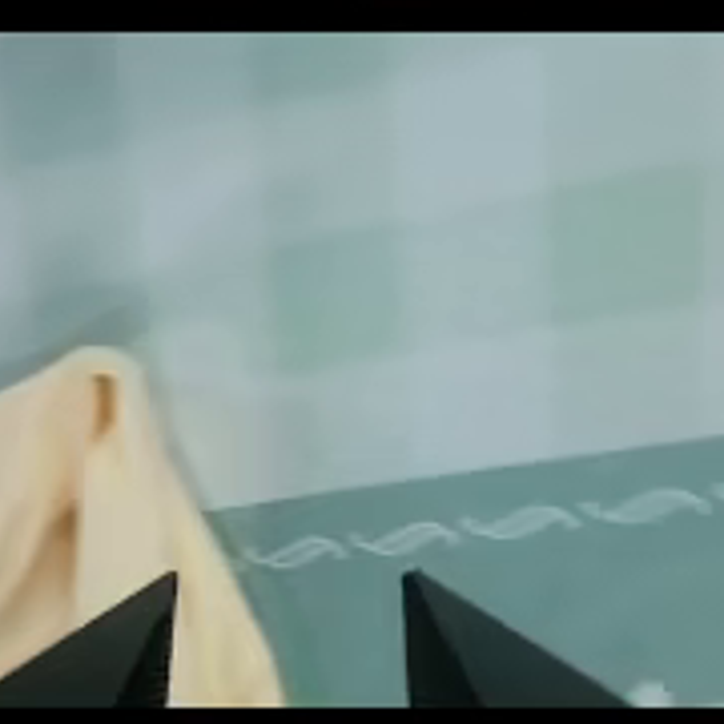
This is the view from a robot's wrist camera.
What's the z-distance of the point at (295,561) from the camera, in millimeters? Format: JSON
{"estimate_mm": 308}
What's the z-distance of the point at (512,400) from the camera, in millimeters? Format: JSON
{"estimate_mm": 289}
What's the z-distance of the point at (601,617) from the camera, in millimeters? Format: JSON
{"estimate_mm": 294}
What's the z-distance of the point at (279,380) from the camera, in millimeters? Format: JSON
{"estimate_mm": 298}
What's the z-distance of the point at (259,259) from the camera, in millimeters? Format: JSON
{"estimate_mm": 292}
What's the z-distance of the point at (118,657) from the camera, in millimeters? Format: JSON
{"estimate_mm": 142}
